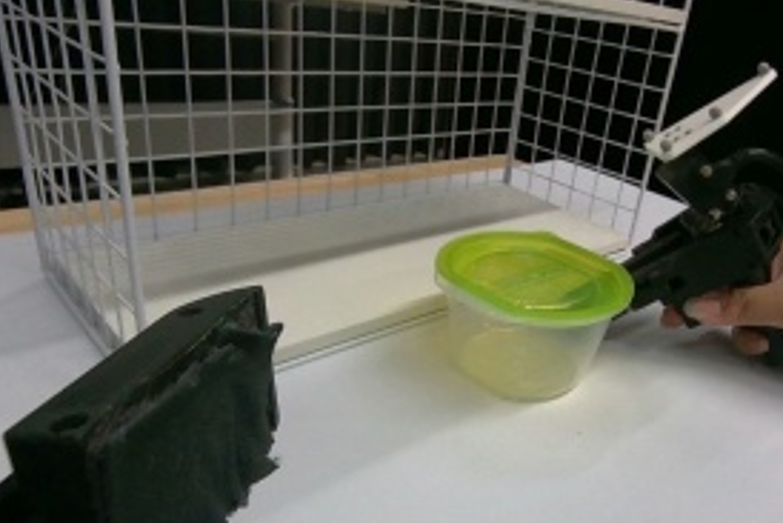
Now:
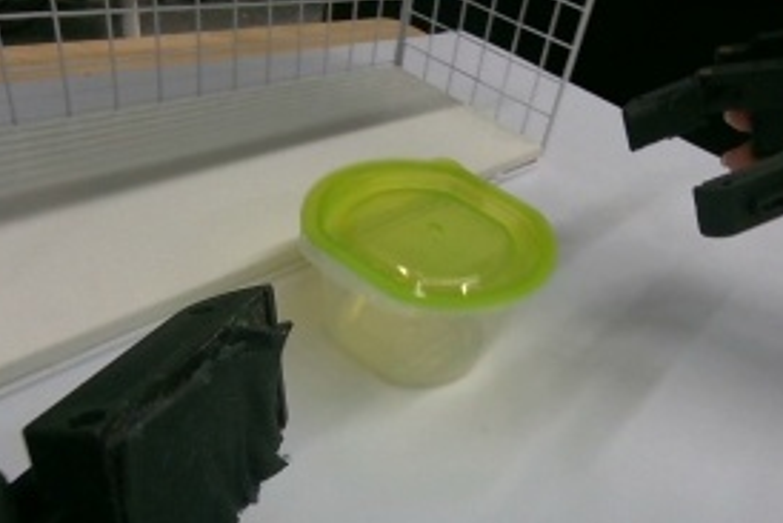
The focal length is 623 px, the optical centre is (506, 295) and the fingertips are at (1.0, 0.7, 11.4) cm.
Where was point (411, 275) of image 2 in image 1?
[519, 302]
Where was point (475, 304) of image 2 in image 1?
[568, 318]
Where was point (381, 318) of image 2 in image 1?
[495, 346]
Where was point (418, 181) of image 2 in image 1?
[524, 246]
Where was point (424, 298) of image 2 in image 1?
[527, 312]
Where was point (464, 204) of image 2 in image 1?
[560, 261]
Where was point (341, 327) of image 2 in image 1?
[463, 356]
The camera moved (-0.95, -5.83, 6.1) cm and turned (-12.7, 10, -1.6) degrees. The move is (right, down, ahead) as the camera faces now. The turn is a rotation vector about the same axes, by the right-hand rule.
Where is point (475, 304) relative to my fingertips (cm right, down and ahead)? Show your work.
In image 1: (568, 318)
Lens distortion: small
Corrected for the turn = (568, 318) rotated by (12.7, -10, 1.6) degrees = (460, 179)
Parallax in y = 179 - 304 = -125 px
Pixels from centre = 179 - 295 = -116 px
Depth = (focal length * move down - pixels from centre * move ahead) / parallax = (623 * (-5.83) - (-116) * 6.1) / (-125) = (-3632.09 - (-707.6)) / (-125) = -2924.49 / (-125) = 23.4 cm
Right of the camera = (x - centre x) * depth / focal length = (475 - 506) * 23.4 / 623 = -1.2 cm
Down from the camera = (y - centre y) * depth / focal length = (304 - 295) * 23.4 / 623 = 0.3 cm
Offset = (right, down, depth) - fingertips = (-1.2, 0.3, 23.4) - (1.0, 0.7, 11.4) = (-2.2, -0.4, 12.0) cm
Would the fingertips close on that exact spot? no
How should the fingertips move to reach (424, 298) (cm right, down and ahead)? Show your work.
In image 1: (527, 312)
Lens distortion: small
Corrected for the turn = (527, 312) rotated by (12.7, -10, 1.6) degrees = (418, 171)
Parallax in y = 171 - 298 = -127 px
Pixels from centre = 171 - 295 = -124 px
Depth = (focal length * move down - pixels from centre * move ahead) / parallax = (623 * (-5.83) - (-124) * 6.1) / (-127) = (-3632.09 - (-756.4)) / (-127) = -2875.69 / (-127) = 22.6 cm
Right of the camera = (x - centre x) * depth / focal length = (424 - 506) * 22.6 / 623 = -3.0 cm
Down from the camera = (y - centre y) * depth / focal length = (298 - 295) * 22.6 / 623 = 0.1 cm
Offset = (right, down, depth) - fingertips = (-3.0, 0.1, 22.6) - (1.0, 0.7, 11.4) = (-4.0, -0.6, 11.2) cm
Would the fingertips close on that exact spot? no
